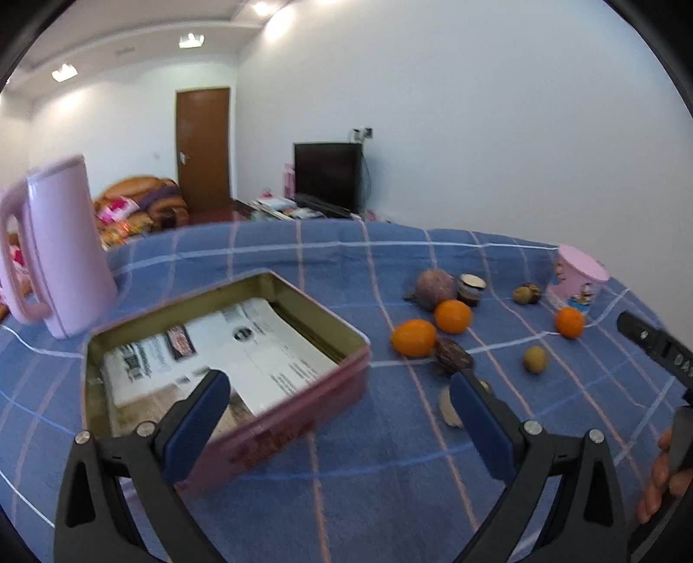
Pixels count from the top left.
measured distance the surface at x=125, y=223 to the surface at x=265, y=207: 1.18 m.
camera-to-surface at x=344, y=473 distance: 0.14 m.
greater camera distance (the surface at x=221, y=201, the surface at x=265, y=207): The surface at x=221, y=201.
